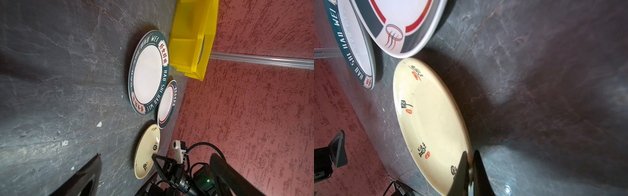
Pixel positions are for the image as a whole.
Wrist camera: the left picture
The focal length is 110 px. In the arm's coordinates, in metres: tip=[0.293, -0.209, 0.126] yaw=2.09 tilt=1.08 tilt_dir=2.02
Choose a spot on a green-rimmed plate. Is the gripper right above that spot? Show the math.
Green-rimmed plate: at (147, 73)
Where the gripper would land: (73, 117)
Gap right in the picture ≈ 0.170 m
Gap up in the picture ≈ 0.007 m
Picture right, in the arm's axes = (cos(yaw), sin(yaw)) = (cos(2.09), sin(2.09)) = (-0.496, 0.868)
Picture up, in the arm's axes = (-sin(yaw), cos(yaw)) = (-0.868, -0.496)
Move = gap right * picture right + gap up * picture up = 0.170 * (-0.496, 0.868) + 0.007 * (-0.868, -0.496) = (-0.090, 0.144) m
Goal = tip + move = (0.293, -0.209) + (-0.090, 0.144) = (0.203, -0.065) m
Length of the move = sqrt((-0.090)^2 + 0.144^2) = 0.170 m
Lined up (within 0.02 m)? 0.170 >= 0.02, so no
